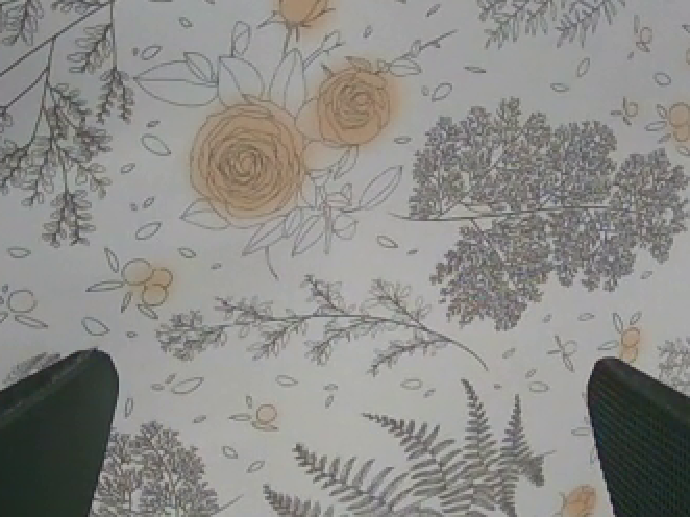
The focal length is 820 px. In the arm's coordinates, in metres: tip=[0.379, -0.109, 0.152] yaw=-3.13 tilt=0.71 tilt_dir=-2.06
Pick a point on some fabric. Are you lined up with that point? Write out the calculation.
Fabric: pixel (357, 99)
Going straight down, the gripper lands at: (191, 227)
Error right in the picture ≈ 0.058 m
Error up in the picture ≈ 0.040 m
Picture right, in the arm's axes = (cos(yaw), sin(yaw)) = (cos(-3.13), sin(-3.13)) = (-1.000, -0.012)
Picture up, in the arm's axes = (-sin(yaw), cos(yaw)) = (0.012, -1.000)
Move = error right * picture right + error up * picture up = 0.058 * (-1.000, -0.012) + 0.040 * (0.012, -1.000) = (-0.058, -0.041) m
Target = tip + move = (0.379, -0.109) + (-0.058, -0.041) = (0.321, -0.150) m
Distance to move = sqrt((-0.058)^2 + (-0.041)^2) = 0.071 m
Lined up (within 0.02 m)? 0.071 >= 0.02, so no
